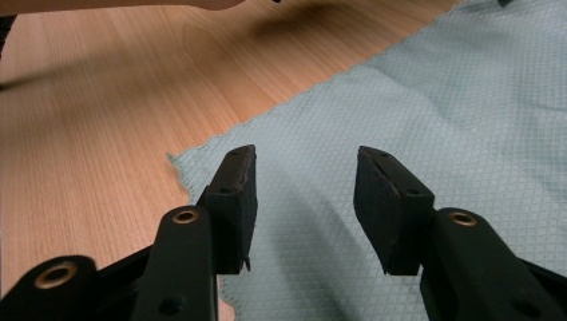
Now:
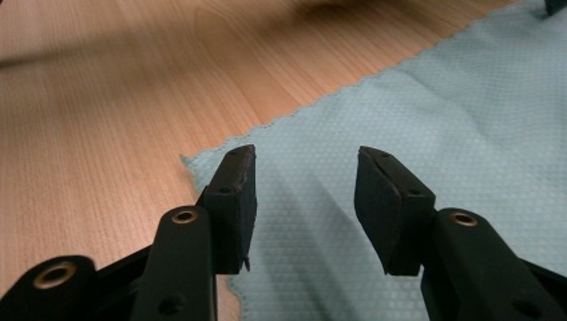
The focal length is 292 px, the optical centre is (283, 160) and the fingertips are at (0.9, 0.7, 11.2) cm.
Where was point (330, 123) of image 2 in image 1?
[303, 118]
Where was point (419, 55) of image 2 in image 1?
[387, 50]
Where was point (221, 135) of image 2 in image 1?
[205, 135]
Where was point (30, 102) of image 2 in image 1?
[38, 117]
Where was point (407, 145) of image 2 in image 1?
[373, 132]
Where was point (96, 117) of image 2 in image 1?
[96, 126]
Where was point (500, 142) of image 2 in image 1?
[461, 123]
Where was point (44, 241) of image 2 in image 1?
[51, 235]
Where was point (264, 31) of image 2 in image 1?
[245, 40]
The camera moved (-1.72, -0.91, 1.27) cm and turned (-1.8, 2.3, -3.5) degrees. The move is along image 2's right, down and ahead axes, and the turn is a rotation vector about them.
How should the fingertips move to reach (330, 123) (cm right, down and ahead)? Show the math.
Same point in image 1: (303, 118)
Lens distortion: small
With the camera's turn undone = (303, 118) rotated by (1.8, -2.3, 3.5) degrees = (294, 110)
Disparity in x = 294 - 330 = -36 px
Pixels from centre = 294 - 283 = 11 px
Depth = (focal length · move right - pixels from centre · move ahead) / disparity = (292 · (-1.72) - 11 · 1.27) / (-36) = (-502.24 - 13.97) / (-36) = -516.21 / (-36) = 14.3 cm
Right of the camera = (x - centre x) · depth / focal length = (330 - 283) · 14.3 / 292 = 2.3 cm
Down from the camera = (y - centre y) · depth / focal length = (123 - 160) · 14.3 / 292 = -1.8 cm
From the fingertips = (right, down, depth) - fingertips = (2.3, -1.8, 14.3) - (0.9, 0.7, 11.2) = (1.4, -2.5, 3.1) cm
Would the fingertips close on that exact spot? no
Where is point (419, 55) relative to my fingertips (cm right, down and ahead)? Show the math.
Same point in image 1: (387, 50)
Lens distortion: small
With the camera's turn undone = (387, 50) rotated by (1.8, -2.3, 3.5) degrees = (382, 47)
Disparity in x = 382 - 419 = -37 px
Pixels from centre = 382 - 283 = 99 px
Depth = (focal length · move right - pixels from centre · move ahead) / disparity = (292 · (-1.72) - 99 · 1.27) / (-37) = (-502.24 - 125.73) / (-37) = -627.97 / (-37) = 17.0 cm
Right of the camera = (x - centre x) · depth / focal length = (419 - 283) · 17.0 / 292 = 7.9 cm
Down from the camera = (y - centre y) · depth / focal length = (55 - 160) · 17.0 / 292 = -6.1 cm
From the fingertips = (right, down, depth) - fingertips = (7.9, -6.1, 17.0) - (0.9, 0.7, 11.2) = (7.0, -6.8, 5.8) cm
Would the fingertips close on that exact spot? no
